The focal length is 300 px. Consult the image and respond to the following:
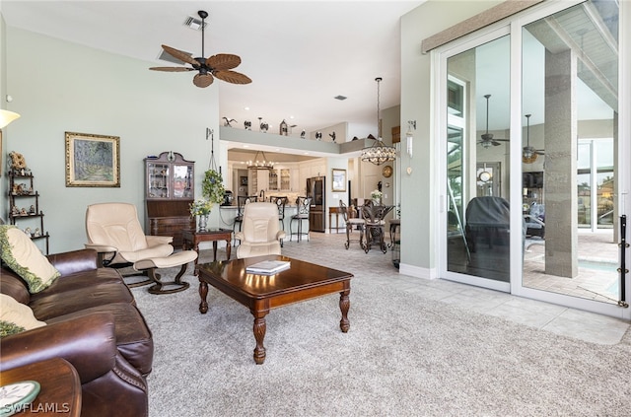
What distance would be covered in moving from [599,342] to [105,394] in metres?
3.10

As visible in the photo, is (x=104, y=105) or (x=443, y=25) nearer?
(x=443, y=25)

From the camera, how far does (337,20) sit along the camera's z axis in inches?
171

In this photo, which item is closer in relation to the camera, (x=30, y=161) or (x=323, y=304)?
(x=323, y=304)

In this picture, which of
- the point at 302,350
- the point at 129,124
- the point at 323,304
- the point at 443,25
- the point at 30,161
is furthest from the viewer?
the point at 129,124

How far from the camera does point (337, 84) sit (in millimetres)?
6707

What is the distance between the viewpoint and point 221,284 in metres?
2.38

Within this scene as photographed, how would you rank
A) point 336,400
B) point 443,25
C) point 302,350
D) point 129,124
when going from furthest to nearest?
1. point 129,124
2. point 443,25
3. point 302,350
4. point 336,400

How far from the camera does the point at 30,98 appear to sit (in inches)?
182

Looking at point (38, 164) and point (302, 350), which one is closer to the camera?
point (302, 350)

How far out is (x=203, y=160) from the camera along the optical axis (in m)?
6.30

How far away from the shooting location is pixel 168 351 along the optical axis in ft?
6.89

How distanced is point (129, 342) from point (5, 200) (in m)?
4.62

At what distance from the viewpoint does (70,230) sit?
4992mm

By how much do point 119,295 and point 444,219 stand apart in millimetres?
3668

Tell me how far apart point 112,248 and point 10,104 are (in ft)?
10.6

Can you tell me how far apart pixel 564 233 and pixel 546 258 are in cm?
32

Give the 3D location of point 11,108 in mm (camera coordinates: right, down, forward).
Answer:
(-4501, -1474, 4461)

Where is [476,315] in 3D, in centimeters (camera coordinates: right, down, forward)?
(146, 97, 273)

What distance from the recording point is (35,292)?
6.66ft

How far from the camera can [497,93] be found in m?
3.53

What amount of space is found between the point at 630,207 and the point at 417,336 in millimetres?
2224

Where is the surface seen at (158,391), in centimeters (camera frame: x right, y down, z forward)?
(-86, 101, 165)
